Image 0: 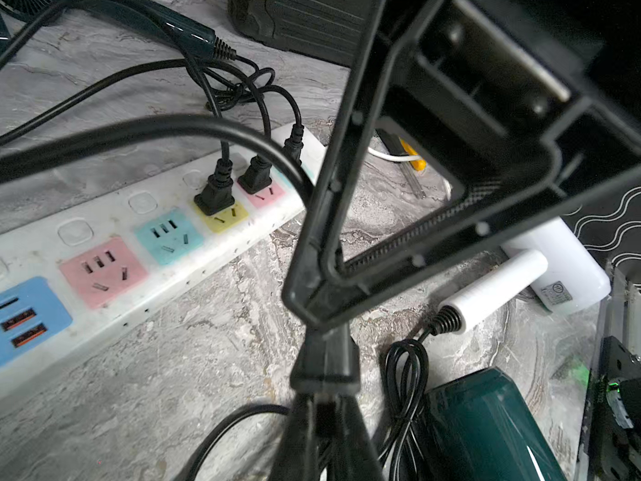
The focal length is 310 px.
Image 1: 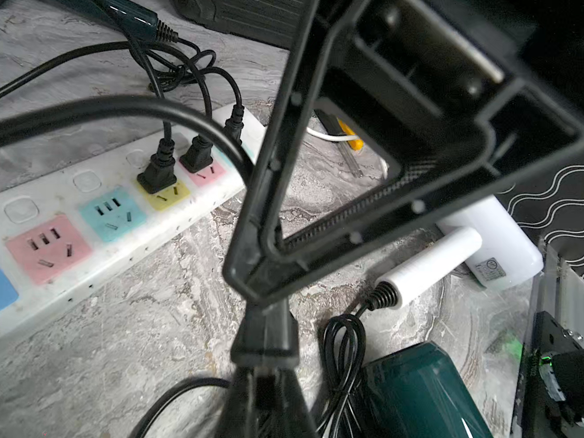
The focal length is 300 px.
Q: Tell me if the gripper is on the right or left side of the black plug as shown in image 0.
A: Right
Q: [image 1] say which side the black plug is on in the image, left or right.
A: Left
